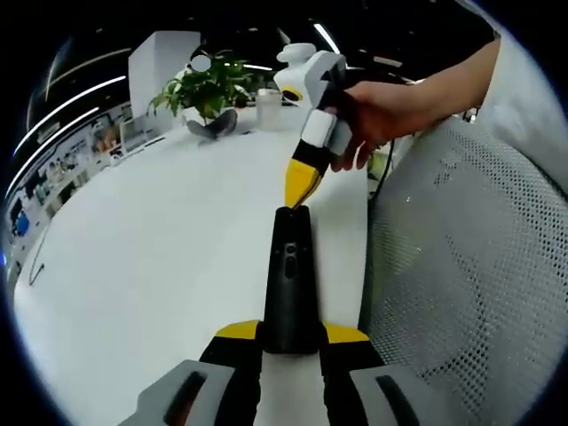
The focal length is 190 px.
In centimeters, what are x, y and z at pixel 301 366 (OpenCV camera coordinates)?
(0.5, 9.2, 10.1)

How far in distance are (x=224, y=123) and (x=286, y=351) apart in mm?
651

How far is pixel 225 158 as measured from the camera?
371 mm

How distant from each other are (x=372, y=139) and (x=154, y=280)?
0.923 ft

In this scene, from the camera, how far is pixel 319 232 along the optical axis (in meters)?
0.20

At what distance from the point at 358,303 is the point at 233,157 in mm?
369

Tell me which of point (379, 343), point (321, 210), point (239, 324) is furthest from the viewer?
point (321, 210)

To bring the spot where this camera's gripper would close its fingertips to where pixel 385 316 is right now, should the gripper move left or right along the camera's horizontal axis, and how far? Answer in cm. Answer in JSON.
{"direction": "right", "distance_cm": 7.5}

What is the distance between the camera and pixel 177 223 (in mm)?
211

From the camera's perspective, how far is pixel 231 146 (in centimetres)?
43.7

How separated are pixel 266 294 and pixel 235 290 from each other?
0.03m

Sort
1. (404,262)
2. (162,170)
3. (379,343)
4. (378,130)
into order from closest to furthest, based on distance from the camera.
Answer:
(379,343) → (404,262) → (378,130) → (162,170)

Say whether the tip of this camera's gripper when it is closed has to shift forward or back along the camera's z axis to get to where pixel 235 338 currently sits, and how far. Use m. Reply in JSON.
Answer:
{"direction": "back", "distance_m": 0.046}

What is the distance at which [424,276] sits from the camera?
0.360 ft

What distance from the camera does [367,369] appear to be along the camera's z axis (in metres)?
0.05

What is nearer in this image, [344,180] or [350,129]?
[350,129]

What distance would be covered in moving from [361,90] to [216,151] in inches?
15.25

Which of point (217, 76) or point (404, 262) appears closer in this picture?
point (404, 262)

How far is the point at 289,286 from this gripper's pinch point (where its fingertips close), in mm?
10

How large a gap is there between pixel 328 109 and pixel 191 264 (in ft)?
0.65

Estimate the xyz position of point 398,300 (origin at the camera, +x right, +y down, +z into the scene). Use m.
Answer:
(0.082, 0.056, 0.123)

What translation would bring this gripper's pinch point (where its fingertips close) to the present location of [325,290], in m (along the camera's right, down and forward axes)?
(0.028, 0.000, 0.022)

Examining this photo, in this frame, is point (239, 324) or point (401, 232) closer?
point (239, 324)

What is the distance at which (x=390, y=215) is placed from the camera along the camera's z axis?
7.10 inches

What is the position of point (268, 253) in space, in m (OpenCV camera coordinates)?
(-0.024, 0.024, 0.177)

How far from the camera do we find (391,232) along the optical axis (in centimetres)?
16.9

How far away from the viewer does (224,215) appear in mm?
222
